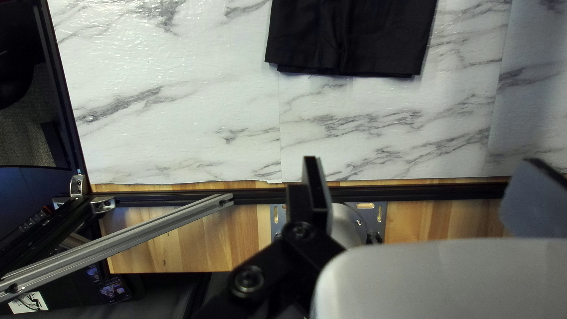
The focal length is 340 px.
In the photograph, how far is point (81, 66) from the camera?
0.479m

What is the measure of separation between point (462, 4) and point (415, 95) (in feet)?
0.414

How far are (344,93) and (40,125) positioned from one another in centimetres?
141.0

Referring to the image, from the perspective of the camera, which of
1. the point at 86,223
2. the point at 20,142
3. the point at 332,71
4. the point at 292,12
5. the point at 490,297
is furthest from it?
the point at 20,142

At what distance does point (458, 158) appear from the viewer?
1.738 feet

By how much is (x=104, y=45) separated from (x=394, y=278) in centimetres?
51.6

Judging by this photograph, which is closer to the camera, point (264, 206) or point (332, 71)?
point (332, 71)

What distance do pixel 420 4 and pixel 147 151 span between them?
1.416 ft

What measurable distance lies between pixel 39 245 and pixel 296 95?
384mm

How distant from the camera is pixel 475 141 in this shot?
0.521m

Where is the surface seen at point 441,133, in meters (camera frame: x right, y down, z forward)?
(0.231, -0.038, 0.517)

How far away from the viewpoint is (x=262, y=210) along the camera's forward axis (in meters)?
0.561

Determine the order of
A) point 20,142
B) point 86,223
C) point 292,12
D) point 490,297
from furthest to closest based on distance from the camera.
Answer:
point 20,142
point 86,223
point 292,12
point 490,297

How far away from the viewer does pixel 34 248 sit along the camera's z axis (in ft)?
1.316

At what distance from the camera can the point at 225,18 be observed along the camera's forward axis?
46.3cm

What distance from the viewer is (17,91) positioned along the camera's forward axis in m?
0.939

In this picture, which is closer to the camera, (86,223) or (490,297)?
(490,297)

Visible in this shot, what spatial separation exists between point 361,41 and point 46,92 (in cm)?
141.1

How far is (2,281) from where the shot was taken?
1.125 ft

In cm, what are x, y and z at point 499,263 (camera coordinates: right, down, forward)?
(4.6, 2.2, 7.5)

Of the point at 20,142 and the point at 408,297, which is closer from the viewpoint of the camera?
the point at 408,297

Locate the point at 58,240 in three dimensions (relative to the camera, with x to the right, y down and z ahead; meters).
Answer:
(-0.296, 0.107, 0.442)

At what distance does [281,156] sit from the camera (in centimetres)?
52.6
